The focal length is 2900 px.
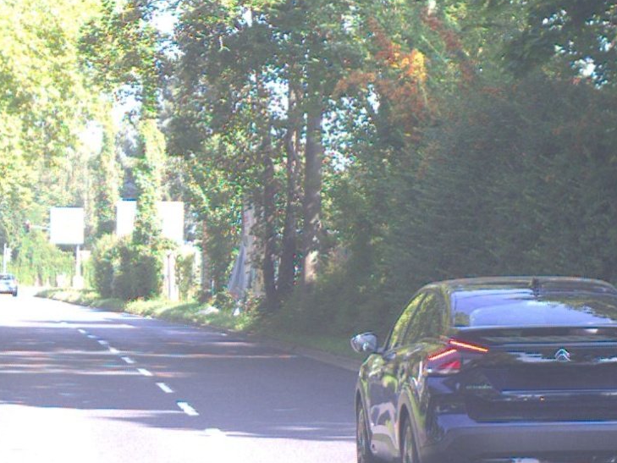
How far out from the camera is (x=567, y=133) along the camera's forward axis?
3441 cm

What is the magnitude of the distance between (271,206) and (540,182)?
32761 millimetres

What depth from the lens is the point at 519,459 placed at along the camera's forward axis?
56.3 ft

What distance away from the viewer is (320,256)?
222ft

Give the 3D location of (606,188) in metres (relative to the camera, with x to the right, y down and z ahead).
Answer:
(3.30, -0.47, 32.46)

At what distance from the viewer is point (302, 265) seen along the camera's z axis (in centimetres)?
6858

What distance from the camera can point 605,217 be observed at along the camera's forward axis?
32585 millimetres

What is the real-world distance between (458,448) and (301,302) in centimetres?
5072

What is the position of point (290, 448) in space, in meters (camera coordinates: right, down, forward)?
(-0.15, 1.87, 25.24)

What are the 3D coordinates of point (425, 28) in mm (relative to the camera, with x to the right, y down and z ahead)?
(1873, -3236, 46822)

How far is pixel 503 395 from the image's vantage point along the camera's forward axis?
17298 millimetres

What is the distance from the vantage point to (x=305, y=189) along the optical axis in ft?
222

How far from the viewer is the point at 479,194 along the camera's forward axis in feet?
128

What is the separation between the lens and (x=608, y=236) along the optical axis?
3238 centimetres
